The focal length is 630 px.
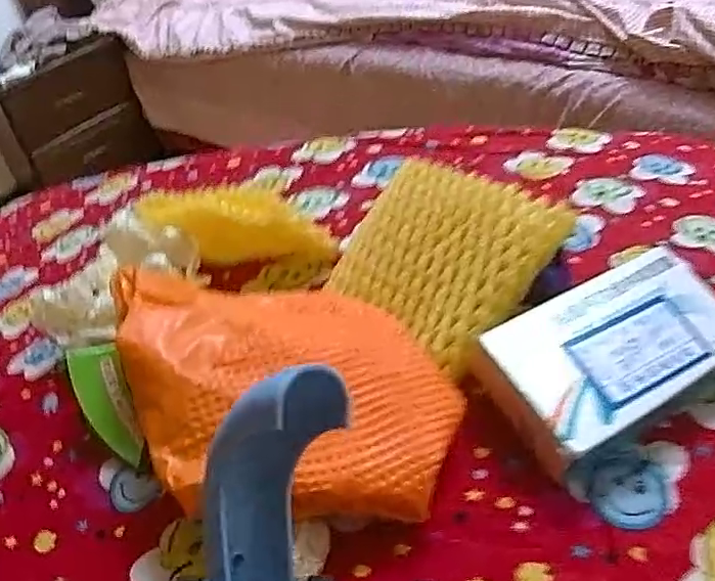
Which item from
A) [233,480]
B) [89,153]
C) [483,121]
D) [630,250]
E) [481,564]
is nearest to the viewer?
[233,480]

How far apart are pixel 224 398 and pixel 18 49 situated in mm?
1992

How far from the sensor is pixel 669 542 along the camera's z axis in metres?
0.151

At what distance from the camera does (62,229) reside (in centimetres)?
40.3

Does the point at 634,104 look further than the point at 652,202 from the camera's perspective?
Yes

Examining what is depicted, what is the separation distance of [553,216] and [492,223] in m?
0.022

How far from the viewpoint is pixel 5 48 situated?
5.620 feet

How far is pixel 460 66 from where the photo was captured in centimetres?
98.1

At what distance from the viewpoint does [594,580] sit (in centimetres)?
14.6

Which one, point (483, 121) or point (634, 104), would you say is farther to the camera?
point (483, 121)

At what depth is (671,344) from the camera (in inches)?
7.24

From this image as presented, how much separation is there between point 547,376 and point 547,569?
55 mm

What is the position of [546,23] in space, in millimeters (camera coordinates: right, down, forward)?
(302, -426, 890)

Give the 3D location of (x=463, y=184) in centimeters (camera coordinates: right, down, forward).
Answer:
(4.1, -4.1, 23.6)

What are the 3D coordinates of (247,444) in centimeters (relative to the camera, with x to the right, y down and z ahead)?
(-1.9, 2.7, 10.8)

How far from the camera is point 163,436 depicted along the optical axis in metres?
0.160

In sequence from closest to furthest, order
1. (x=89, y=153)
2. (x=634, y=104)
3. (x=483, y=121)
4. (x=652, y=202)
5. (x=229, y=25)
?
(x=652, y=202) → (x=634, y=104) → (x=483, y=121) → (x=229, y=25) → (x=89, y=153)

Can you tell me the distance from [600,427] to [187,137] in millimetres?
1721

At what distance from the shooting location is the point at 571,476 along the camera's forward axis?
171 millimetres

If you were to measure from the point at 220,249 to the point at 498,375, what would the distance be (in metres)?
0.136

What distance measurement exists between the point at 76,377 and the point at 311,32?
1154 millimetres

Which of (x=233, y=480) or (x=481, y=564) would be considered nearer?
(x=233, y=480)

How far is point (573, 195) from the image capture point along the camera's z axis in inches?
12.43
